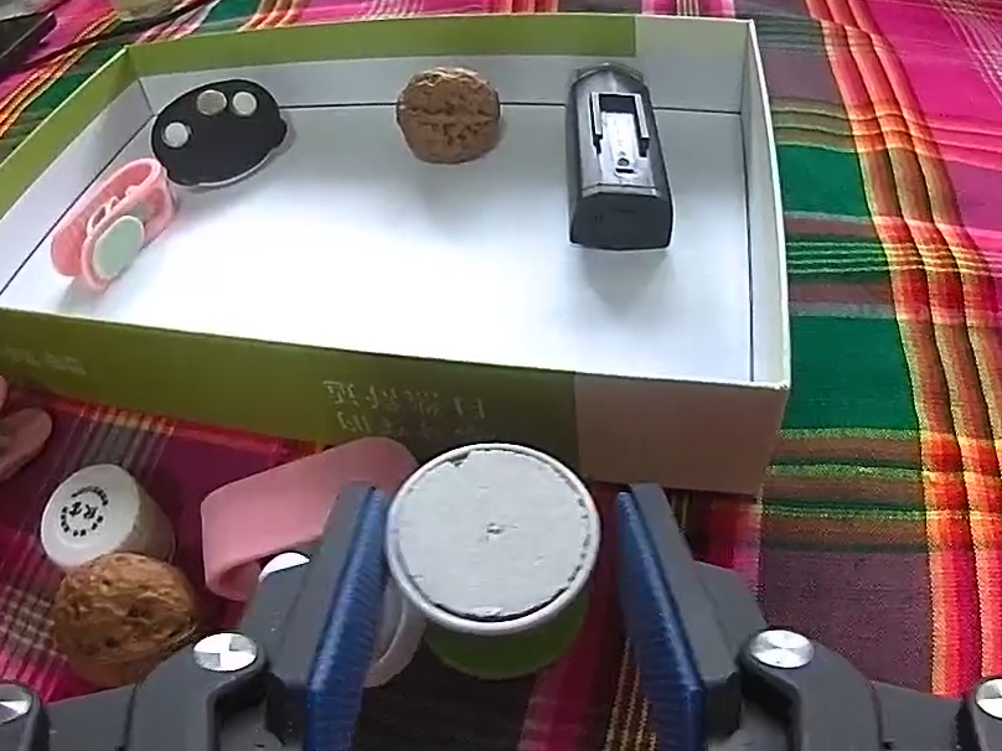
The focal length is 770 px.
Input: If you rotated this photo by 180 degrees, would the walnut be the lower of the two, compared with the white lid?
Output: Yes
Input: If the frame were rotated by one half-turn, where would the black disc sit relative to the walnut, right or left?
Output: Right
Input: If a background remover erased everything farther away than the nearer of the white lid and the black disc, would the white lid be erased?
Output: No
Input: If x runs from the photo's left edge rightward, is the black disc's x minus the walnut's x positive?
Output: No
